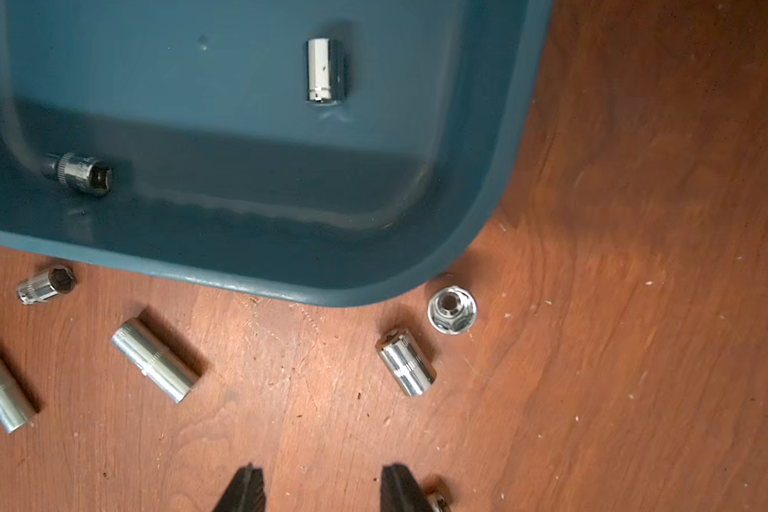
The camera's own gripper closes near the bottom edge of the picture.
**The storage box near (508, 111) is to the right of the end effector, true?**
Yes

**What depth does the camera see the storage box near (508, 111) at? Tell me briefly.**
About 9.7 cm from the camera.

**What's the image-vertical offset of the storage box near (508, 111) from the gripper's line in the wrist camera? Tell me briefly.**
Nudge it 7.8 cm up.

